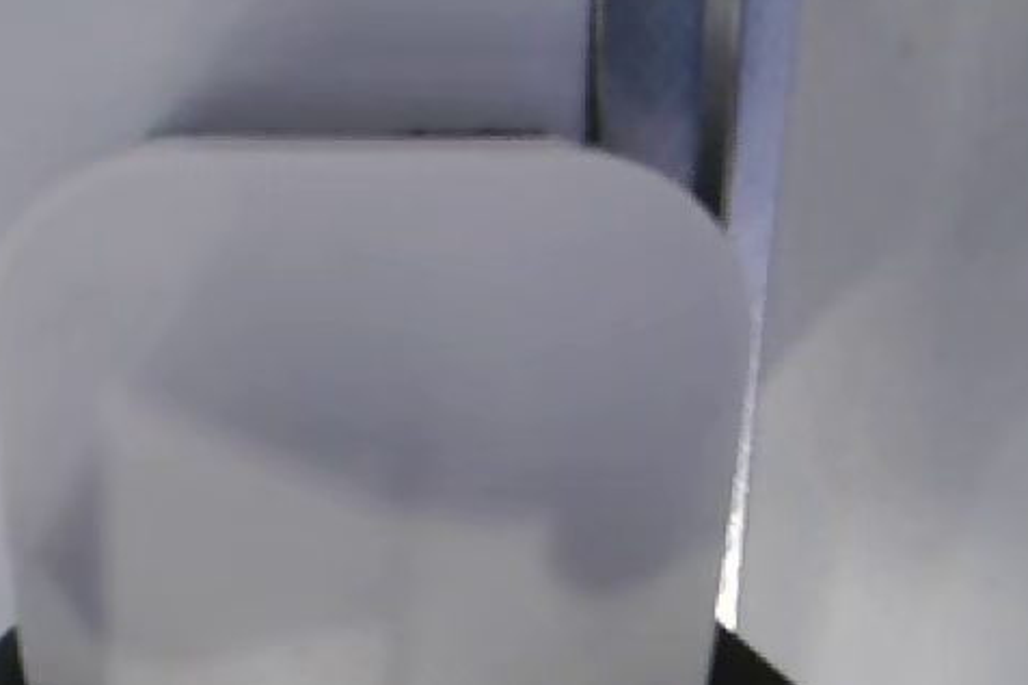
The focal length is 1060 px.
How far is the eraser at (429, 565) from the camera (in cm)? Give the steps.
True span ≈ 6.2 cm
Endpoints: (16, 565), (715, 565)
Span in pixels = 715 − 16 = 699 px
Distance = focal length × true span / span in pixels = 1060 × 6.2 / 699 = 9.4 cm
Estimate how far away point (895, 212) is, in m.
0.117
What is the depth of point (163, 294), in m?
0.086
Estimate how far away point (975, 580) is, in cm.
13.9
